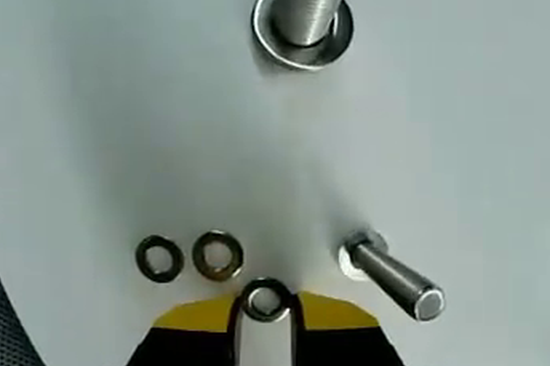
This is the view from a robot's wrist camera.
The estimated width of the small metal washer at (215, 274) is 1.9 cm.
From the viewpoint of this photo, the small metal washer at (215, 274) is 12.3 cm away.
